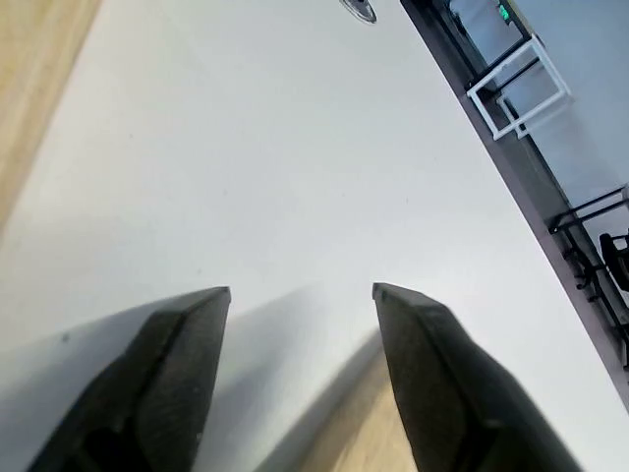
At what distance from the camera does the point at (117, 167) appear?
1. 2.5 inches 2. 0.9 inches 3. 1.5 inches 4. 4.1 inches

4.

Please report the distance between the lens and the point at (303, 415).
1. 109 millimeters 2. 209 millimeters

1.

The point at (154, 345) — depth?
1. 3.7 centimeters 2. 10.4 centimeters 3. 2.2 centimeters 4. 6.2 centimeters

4.

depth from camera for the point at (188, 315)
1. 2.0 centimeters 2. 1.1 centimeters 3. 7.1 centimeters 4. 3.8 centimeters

3.

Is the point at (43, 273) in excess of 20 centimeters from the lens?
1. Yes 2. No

2.

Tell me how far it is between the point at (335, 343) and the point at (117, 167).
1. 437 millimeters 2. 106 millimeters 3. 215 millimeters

2.

